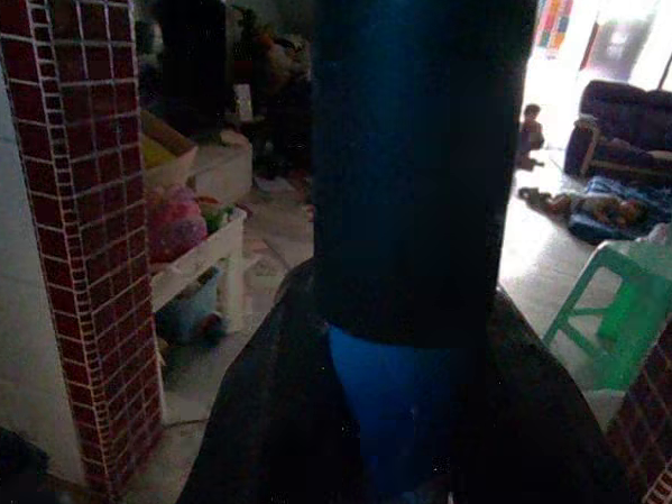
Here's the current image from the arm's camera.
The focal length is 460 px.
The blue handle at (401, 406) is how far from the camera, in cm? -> approx. 6.0 cm
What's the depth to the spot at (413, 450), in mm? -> approx. 64 mm
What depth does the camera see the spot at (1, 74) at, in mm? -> approx. 615 mm
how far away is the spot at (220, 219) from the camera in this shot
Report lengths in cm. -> approx. 124.6 cm
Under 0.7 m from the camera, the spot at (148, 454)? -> nope
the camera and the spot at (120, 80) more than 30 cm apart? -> yep
